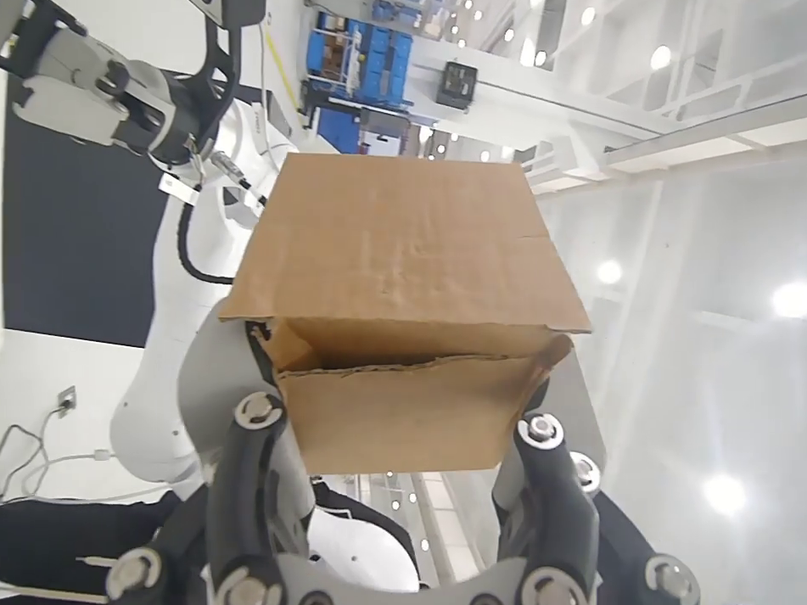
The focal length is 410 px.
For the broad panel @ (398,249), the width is nine centimetres.
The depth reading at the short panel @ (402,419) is twelve centimetres.
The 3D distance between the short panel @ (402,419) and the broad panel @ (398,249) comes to five centimetres.
